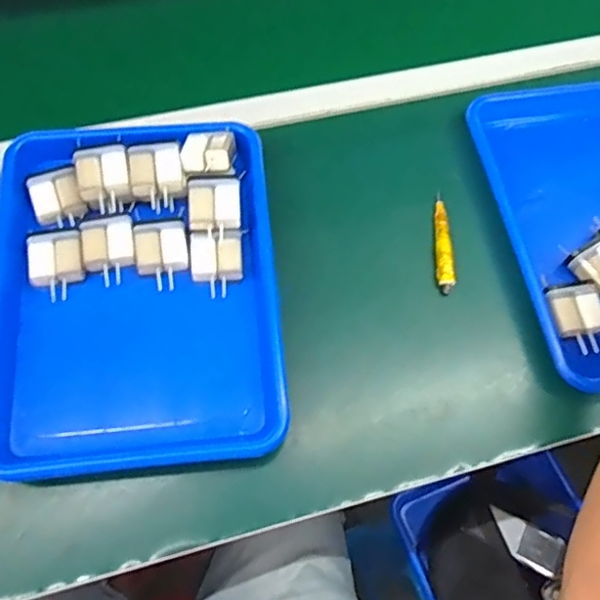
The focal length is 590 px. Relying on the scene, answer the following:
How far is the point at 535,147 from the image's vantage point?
0.66 meters

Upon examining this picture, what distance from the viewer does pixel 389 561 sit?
3.708 ft

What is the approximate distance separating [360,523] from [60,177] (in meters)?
0.87

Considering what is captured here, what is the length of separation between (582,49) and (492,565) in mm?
652

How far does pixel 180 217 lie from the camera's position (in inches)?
22.12

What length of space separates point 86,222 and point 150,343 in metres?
0.13

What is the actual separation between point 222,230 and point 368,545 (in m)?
0.83

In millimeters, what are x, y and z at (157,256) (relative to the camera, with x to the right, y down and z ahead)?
(-131, -40, 545)

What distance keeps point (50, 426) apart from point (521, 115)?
0.57 m

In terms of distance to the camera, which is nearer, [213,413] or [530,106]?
[213,413]

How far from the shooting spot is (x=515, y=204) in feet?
2.00

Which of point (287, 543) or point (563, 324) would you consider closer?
point (563, 324)

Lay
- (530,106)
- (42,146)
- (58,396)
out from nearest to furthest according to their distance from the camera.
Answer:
(58,396), (42,146), (530,106)

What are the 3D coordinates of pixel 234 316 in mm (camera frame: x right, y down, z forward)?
(-61, 15, 543)

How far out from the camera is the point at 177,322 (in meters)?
0.54

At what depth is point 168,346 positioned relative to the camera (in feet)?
1.77

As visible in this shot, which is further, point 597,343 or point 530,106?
point 530,106

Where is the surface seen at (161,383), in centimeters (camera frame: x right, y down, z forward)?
(-12.4, 7.5, 53.2)

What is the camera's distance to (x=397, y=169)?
62.6 centimetres

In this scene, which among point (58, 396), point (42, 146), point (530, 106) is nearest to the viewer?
point (58, 396)

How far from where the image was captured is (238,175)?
567mm

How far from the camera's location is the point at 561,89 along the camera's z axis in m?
0.66

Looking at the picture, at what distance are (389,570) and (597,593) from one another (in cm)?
80.4
